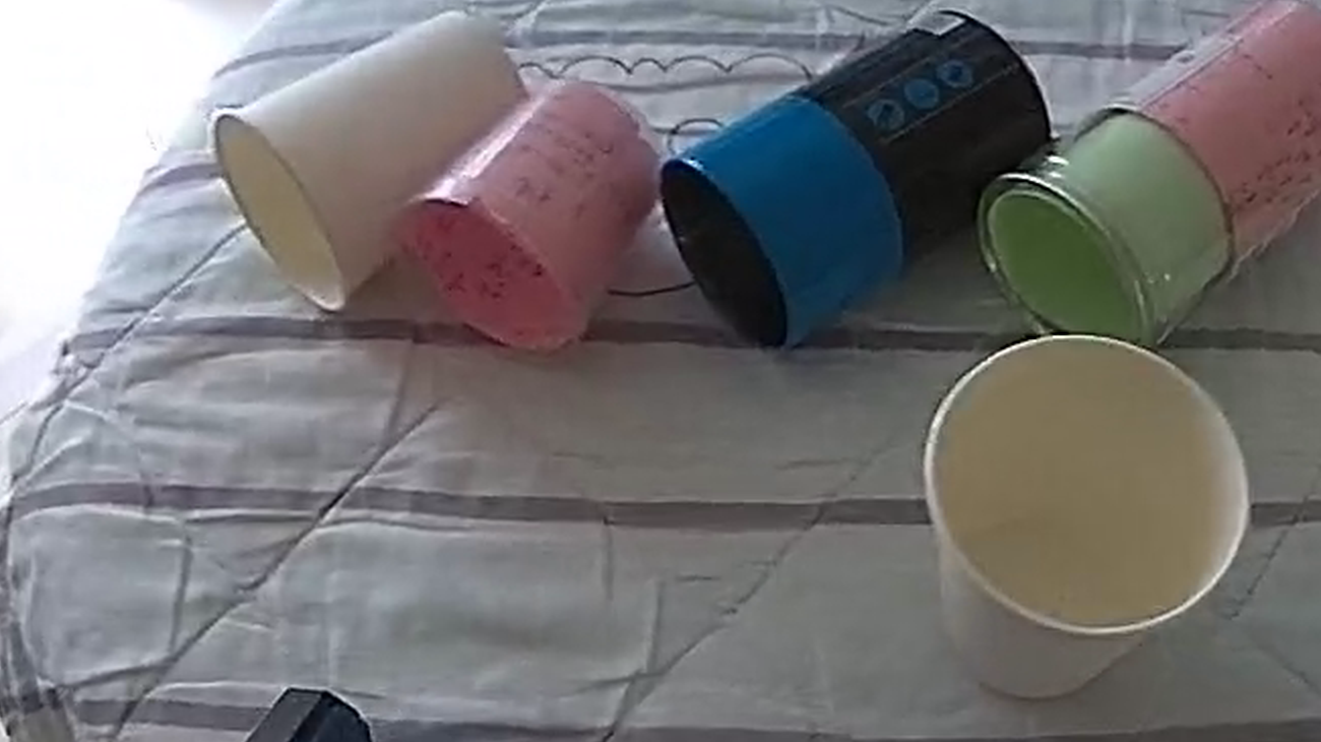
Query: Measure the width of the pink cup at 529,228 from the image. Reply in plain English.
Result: Edge to edge, the pink cup at 529,228 spans 5.5 cm.
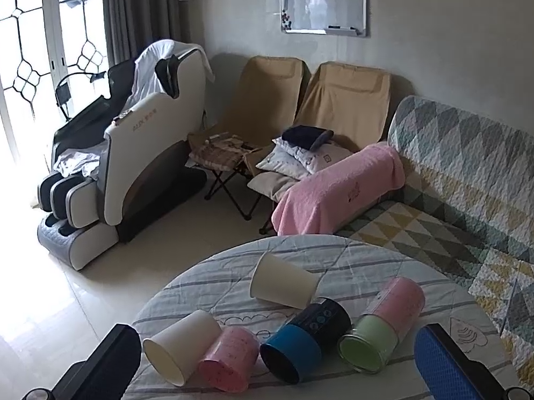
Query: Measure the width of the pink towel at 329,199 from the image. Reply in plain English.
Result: Edge to edge, the pink towel at 329,199 spans 21.1 cm.
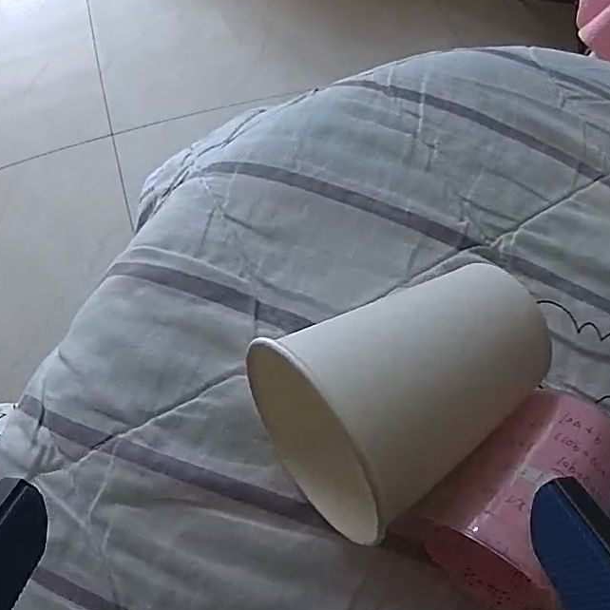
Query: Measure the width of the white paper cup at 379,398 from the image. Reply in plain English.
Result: Edge to edge, the white paper cup at 379,398 spans 5.7 cm.
